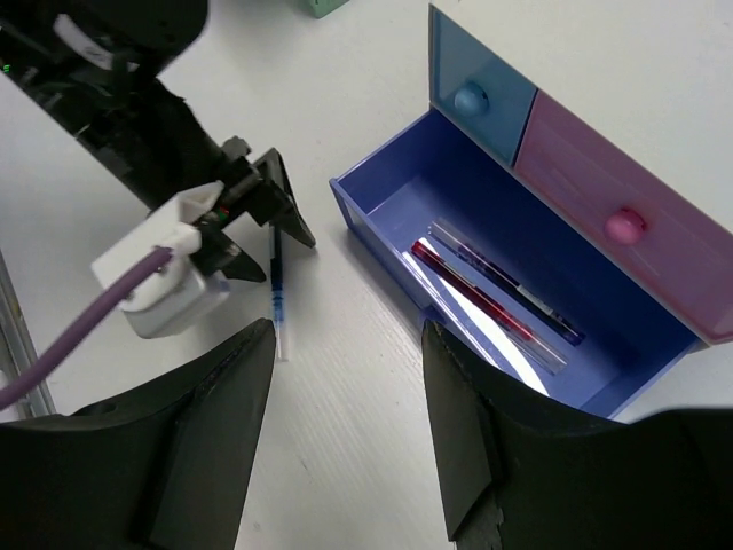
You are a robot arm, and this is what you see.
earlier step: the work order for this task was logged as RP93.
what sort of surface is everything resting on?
it's all on a pale, whitish tabletop.
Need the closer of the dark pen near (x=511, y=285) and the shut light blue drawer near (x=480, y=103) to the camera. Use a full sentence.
Of the dark pen near (x=511, y=285) and the shut light blue drawer near (x=480, y=103), the camera is closer to the shut light blue drawer.
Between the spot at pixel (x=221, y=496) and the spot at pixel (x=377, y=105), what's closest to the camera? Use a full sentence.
From the camera's viewpoint, the closer of the spot at pixel (x=221, y=496) and the spot at pixel (x=377, y=105) is the spot at pixel (x=221, y=496).
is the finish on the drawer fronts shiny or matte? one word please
shiny
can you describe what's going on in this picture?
a black robot gripper on the left is holding a dark pen with a clear end. on the right, a blue drawer is open with a red pen and a dark purple-blue pen inside, next to shut pink and light blue drawers. two more dark gripper fingers show at the bottom of the view.
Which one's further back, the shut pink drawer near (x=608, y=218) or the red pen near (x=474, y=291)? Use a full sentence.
Of the shut pink drawer near (x=608, y=218) and the red pen near (x=474, y=291), the one with the larger depth is the red pen.
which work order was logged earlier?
work order RP93
